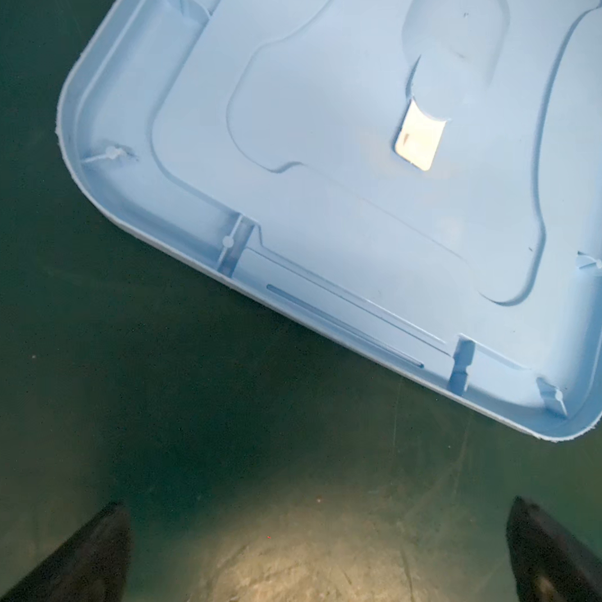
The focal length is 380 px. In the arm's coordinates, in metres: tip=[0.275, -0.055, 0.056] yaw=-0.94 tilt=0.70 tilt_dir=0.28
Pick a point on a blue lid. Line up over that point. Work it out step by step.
Blue lid: at (363, 114)
Where the gripper would land: (277, 471)
Offset right in the picture ~ 0.035 m
Offset up in the picture ~ 0.134 m
Picture right, in the arm's axes = (cos(yaw), sin(yaw)) = (cos(-0.94), sin(-0.94)) = (0.590, -0.808)
Picture up, in the arm's axes = (-sin(yaw), cos(yaw)) = (0.808, 0.590)
Move = offset right * picture right + offset up * picture up = 0.035 * (0.590, -0.808) + 0.134 * (0.808, 0.590) = (0.129, 0.051) m
Goal = tip + move = (0.275, -0.055) + (0.129, 0.051) = (0.404, -0.004) m
Length of the move = sqrt(0.129**2 + 0.051**2) = 0.139 m
Lined up already (within 0.02 m)? 0.139 >= 0.02, so no
